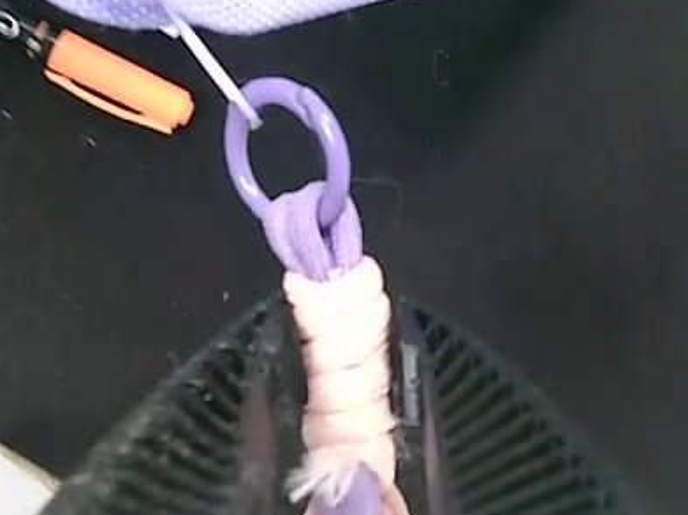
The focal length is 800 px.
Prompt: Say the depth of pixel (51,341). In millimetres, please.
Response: It's about 260 mm away.

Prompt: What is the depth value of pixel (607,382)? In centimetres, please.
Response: Maybe 31.1 cm.

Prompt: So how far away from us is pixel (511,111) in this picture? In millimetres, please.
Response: The depth is 281 mm.

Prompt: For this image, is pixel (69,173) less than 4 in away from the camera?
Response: nope

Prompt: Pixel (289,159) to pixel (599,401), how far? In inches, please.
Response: roughly 6.1 in

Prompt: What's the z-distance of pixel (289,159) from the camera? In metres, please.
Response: Its depth is about 0.264 m.

